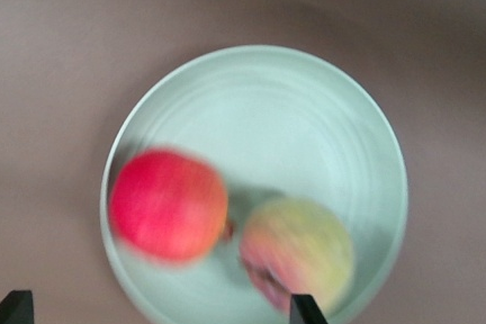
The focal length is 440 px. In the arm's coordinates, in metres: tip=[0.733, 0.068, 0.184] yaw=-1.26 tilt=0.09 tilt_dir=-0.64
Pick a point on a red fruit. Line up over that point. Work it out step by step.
Red fruit: at (170, 198)
Where the gripper would land: (162, 231)
Gap right in the picture ≈ 0.005 m
Gap up in the picture ≈ 0.020 m
Picture right, in the arm's axes = (cos(yaw), sin(yaw)) = (cos(-1.26), sin(-1.26)) = (0.306, -0.952)
Picture up, in the arm's axes = (-sin(yaw), cos(yaw)) = (0.952, 0.306)
Move = gap right × picture right + gap up × picture up = 0.005 × (0.306, -0.952) + 0.020 × (0.952, 0.306) = (0.021, 0.001) m
Target = tip + move = (0.733, 0.068) + (0.021, 0.001) = (0.754, 0.069) m
Distance to move = √(0.021² + 0.001²) = 0.021 m
Already lined up (within 0.02 m)? 0.021 ≥ 0.02, so no
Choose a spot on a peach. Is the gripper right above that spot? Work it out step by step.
Peach: at (295, 246)
Where the gripper would land: (162, 231)
Gap right in the picture ≈ 0.086 m
Gap up in the picture ≈ -0.014 m
Picture right, in the arm's axes = (cos(yaw), sin(yaw)) = (cos(-1.26), sin(-1.26)) = (0.306, -0.952)
Picture up, in the arm's axes = (-sin(yaw), cos(yaw)) = (0.952, 0.306)
Move = gap right × picture right + gap up × picture up = 0.086 × (0.306, -0.952) + (-0.014) × (0.952, 0.306) = (0.013, -0.086) m
Target = tip + move = (0.733, 0.068) + (0.013, -0.086) = (0.746, -0.018) m
Distance to move = √(0.013² + (-0.086)²) = 0.087 m
Lined up (within 0.02 m)? 0.087 ≥ 0.02, so no
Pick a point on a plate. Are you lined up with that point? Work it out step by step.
Plate: at (270, 114)
Where the gripper would land: (162, 231)
Gap right in the picture ≈ 0.086 m
Gap up in the picture ≈ 0.072 m
Picture right, in the arm's axes = (cos(yaw), sin(yaw)) = (cos(-1.26), sin(-1.26)) = (0.306, -0.952)
Picture up, in the arm's axes = (-sin(yaw), cos(yaw)) = (0.952, 0.306)
Move = gap right × picture right + gap up × picture up = 0.086 × (0.306, -0.952) + 0.072 × (0.952, 0.306) = (0.095, -0.060) m
Target = tip + move = (0.733, 0.068) + (0.095, -0.060) = (0.828, 0.008) m
Distance to move = √(0.095² + (-0.060)²) = 0.112 m
Lined up (within 0.02 m)? 0.112 ≥ 0.02, so no
